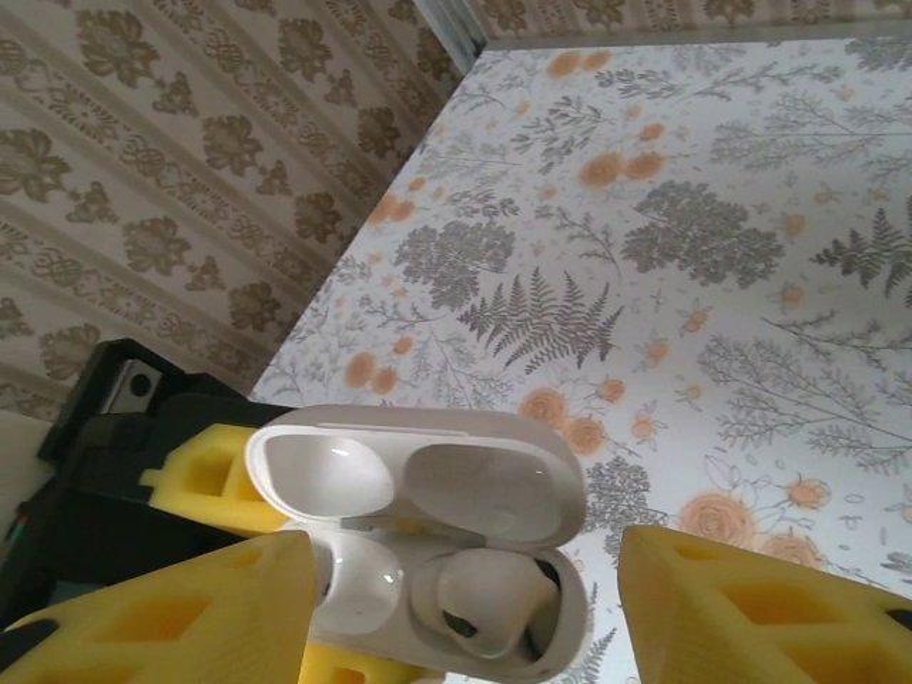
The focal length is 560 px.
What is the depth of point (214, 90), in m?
0.596
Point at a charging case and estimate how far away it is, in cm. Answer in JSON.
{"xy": [460, 478], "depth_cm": 8.7}
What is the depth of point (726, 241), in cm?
41.9
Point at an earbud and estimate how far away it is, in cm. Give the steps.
Position in the image: (492, 599)
Edges: (410, 601), (558, 605)
Span in pixels = sqrt((558 - 410)^2 + (605 - 601)^2) = 148 px
True span: about 2.4 cm
Depth = focal length * true span / span in pixels = 560 * 2.4 / 148 = 9.1 cm
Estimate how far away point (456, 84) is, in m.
0.799
